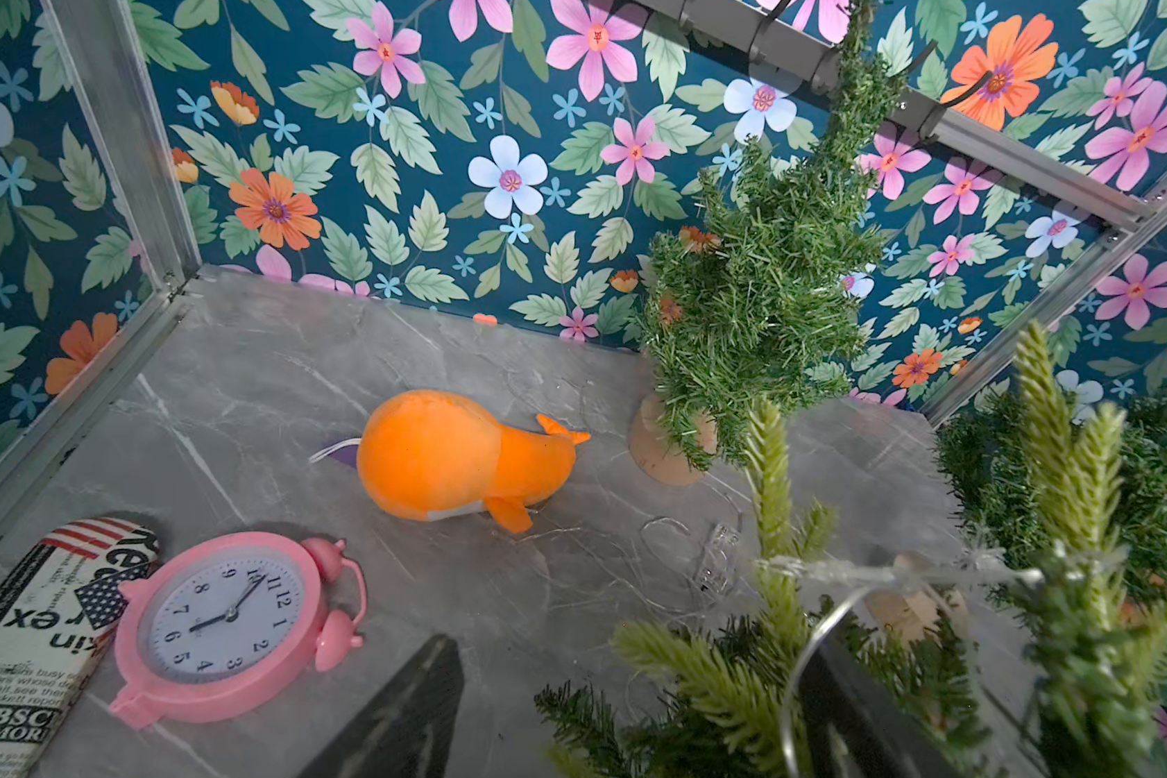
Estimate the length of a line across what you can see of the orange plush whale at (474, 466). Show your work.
Actual size ≈ 17.4 cm
Edge pixels: (359, 439), (558, 487)
Size in pixels = √((558 - 359)² + (487 - 439)²) = 205 px
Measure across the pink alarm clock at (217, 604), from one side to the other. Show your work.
Actual size ≈ 11.1 cm
Edge pixels: (190, 549), (266, 701)
Size in pixels = √((266 - 190)² + (701 - 549)²) = 170 px
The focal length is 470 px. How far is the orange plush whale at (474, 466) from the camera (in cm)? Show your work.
Distance from the camera = focal length · actual size / size in pixels = 470 · 17.4 / 205 = 39.9 cm
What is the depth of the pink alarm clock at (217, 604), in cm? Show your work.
Distance from the camera = focal length · actual size / size in pixels = 470 · 11.1 / 170 = 30.7 cm
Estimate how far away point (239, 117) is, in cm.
46.0
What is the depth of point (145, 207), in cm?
47.8
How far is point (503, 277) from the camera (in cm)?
61.4
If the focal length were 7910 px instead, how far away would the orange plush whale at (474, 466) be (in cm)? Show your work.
Distance from the camera = focal length · actual size / size in pixels = 7910 · 17.4 / 205 = 671.4 cm
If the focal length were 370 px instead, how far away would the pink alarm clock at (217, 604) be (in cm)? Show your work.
Distance from the camera = focal length · actual size / size in pixels = 370 · 11.1 / 170 = 24.2 cm
